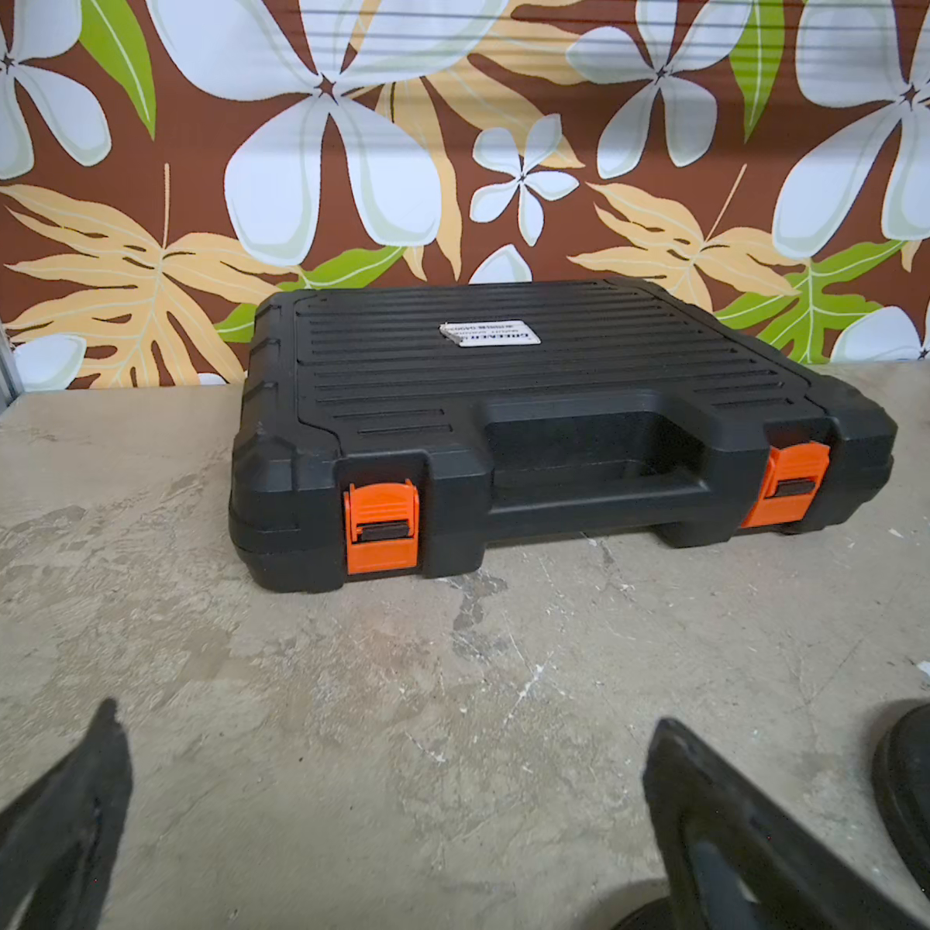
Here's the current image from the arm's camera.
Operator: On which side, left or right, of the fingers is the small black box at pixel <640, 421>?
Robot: right
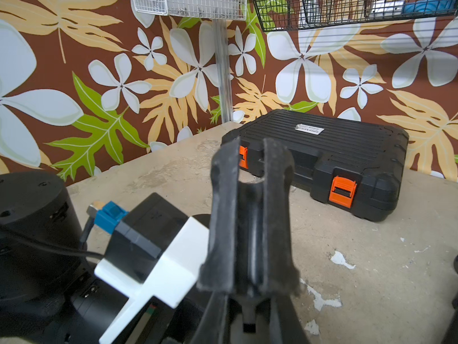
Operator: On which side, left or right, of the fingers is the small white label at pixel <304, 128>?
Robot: right
